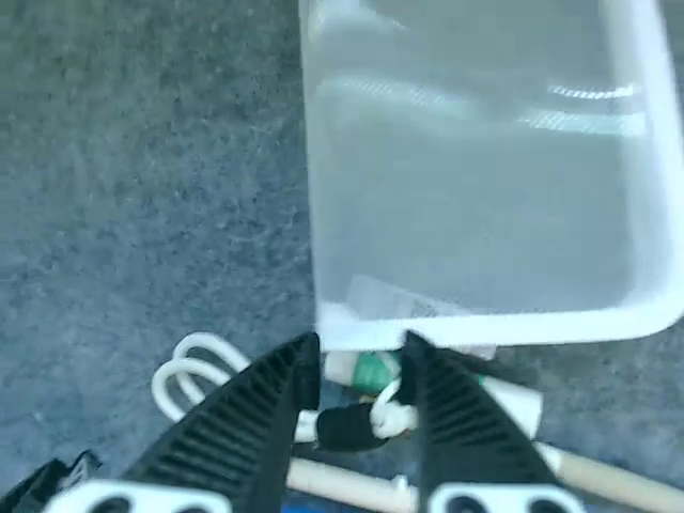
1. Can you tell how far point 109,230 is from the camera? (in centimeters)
Close to 25.0 centimeters.
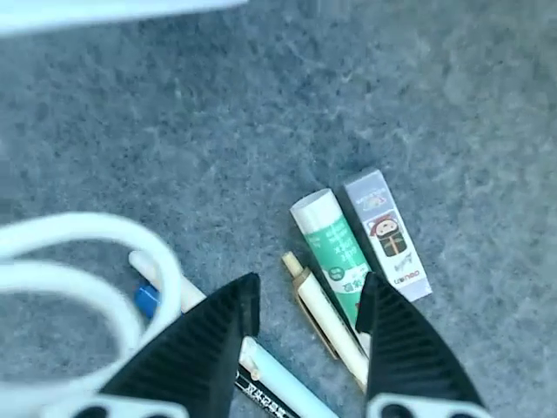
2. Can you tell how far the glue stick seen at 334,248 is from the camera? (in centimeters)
Close to 16.4 centimeters.
